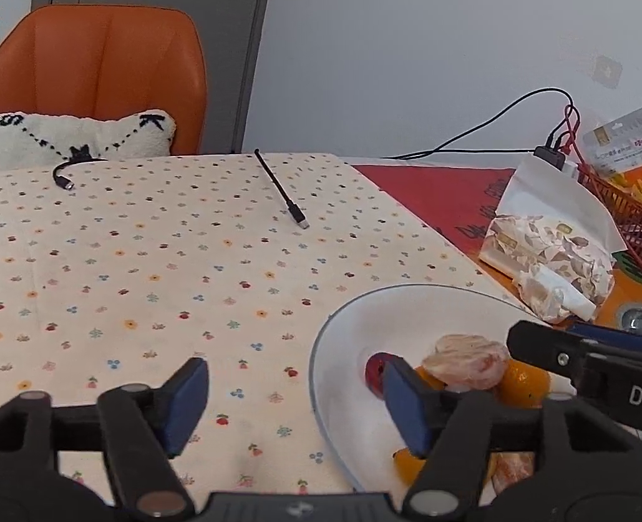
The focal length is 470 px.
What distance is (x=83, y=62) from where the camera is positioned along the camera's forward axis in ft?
2.572

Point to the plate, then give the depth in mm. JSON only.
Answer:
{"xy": [340, 333], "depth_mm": 262}

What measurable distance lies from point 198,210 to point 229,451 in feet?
0.862

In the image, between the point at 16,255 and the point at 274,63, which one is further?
the point at 274,63

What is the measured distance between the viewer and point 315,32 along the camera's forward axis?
4.642ft

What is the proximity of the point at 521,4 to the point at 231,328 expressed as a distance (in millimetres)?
929

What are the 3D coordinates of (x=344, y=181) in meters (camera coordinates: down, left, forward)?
(-0.097, -0.028, 0.561)

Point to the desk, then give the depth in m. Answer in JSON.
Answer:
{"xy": [54, 290], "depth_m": 0.282}

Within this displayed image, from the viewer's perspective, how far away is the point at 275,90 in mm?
1658

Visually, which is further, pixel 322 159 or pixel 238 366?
pixel 322 159

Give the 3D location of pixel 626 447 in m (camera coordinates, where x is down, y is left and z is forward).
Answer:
(0.036, -0.060, 0.071)

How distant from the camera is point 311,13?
4.614 ft

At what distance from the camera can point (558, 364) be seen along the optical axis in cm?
17.5

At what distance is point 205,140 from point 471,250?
1.583 metres

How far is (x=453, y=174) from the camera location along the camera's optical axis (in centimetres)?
70.8

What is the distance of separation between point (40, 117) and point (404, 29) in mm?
905

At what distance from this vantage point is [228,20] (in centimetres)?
160.4

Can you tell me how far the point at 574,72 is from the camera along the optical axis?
758mm

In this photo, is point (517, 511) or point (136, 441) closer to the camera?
point (517, 511)
